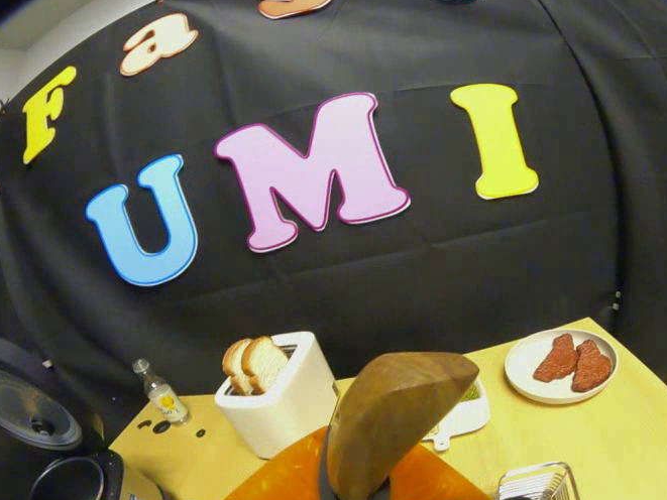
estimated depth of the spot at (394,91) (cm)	62
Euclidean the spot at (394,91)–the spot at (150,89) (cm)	60
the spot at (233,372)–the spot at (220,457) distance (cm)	25
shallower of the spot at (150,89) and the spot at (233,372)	spot at (233,372)
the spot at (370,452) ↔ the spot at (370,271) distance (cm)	63
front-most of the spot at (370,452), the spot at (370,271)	spot at (370,452)
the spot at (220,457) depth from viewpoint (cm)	47
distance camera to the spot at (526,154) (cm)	62
